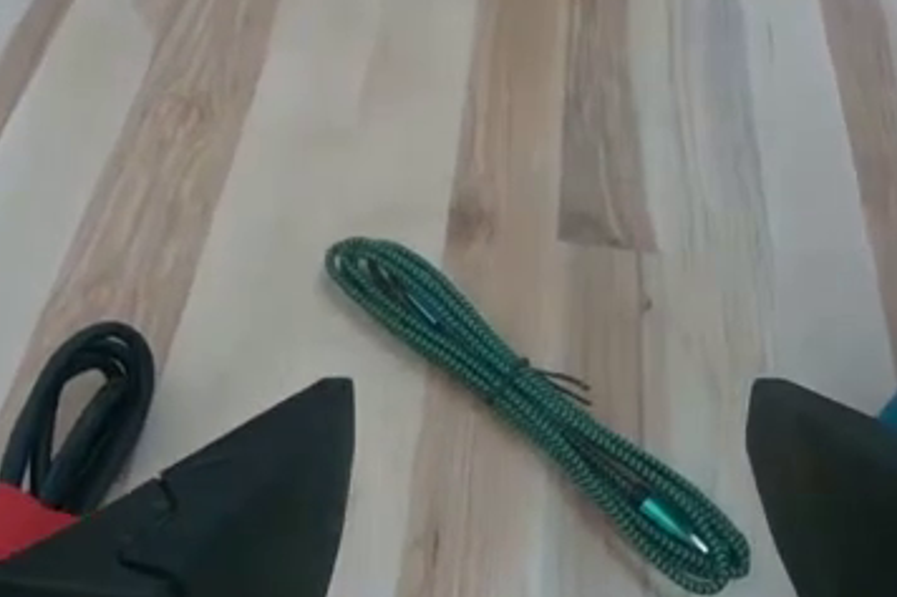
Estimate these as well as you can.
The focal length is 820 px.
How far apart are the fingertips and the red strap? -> The red strap lies roughly 0.180 metres from the fingertips.
